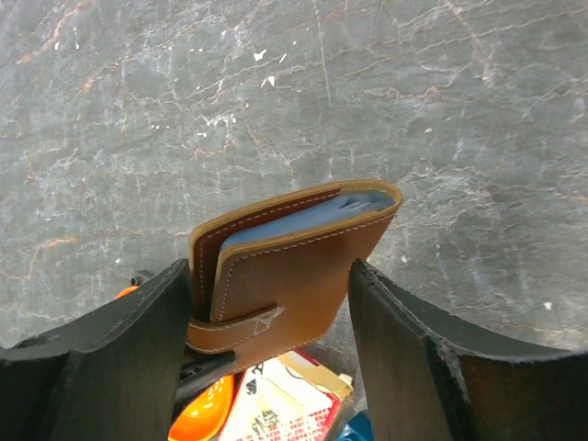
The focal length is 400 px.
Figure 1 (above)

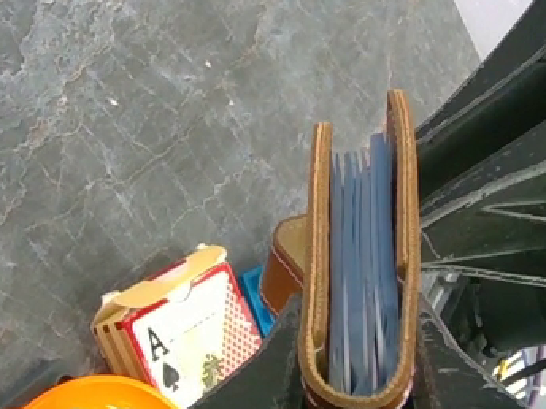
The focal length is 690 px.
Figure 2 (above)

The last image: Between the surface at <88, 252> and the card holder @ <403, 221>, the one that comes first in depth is the card holder @ <403, 221>.
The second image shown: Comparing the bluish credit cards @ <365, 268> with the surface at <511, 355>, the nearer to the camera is the bluish credit cards @ <365, 268>.
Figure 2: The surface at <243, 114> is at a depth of 39.1 centimeters.
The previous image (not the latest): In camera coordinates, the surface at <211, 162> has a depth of 31.6 centimeters.
